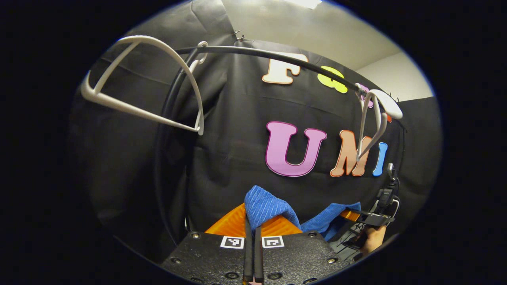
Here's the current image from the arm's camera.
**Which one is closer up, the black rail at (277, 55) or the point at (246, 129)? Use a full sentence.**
Between the black rail at (277, 55) and the point at (246, 129), the lens is nearest to the black rail at (277, 55).

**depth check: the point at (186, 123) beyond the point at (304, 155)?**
no

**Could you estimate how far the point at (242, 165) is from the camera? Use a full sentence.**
From where the picture was taken, the point at (242, 165) is about 599 millimetres away.

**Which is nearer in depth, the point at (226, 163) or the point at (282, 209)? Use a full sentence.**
Looking at the point at (226, 163) and the point at (282, 209), what sits nearer the lens is the point at (282, 209).

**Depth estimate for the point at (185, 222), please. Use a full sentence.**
The point at (185, 222) is at a depth of 535 millimetres.

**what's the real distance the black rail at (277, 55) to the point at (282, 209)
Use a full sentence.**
The distance from the black rail at (277, 55) to the point at (282, 209) is 270 millimetres.

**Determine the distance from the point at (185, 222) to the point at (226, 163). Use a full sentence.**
The 3D distance between the point at (185, 222) and the point at (226, 163) comes to 511 millimetres.

